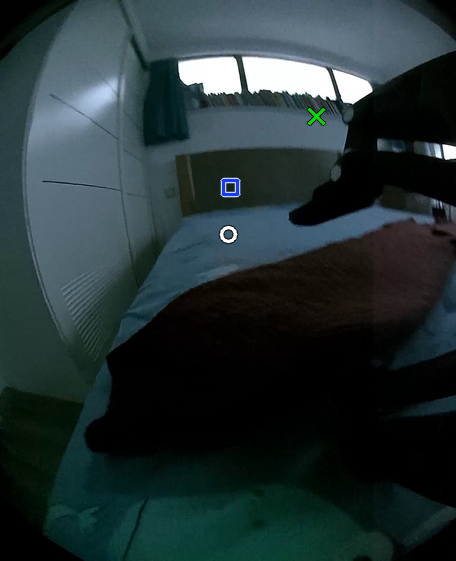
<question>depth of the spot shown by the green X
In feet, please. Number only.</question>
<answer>4.9</answer>
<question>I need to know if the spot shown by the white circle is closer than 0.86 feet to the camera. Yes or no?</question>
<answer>no</answer>
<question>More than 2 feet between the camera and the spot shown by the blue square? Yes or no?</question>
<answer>yes</answer>
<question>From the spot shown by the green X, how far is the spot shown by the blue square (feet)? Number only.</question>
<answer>3.8</answer>
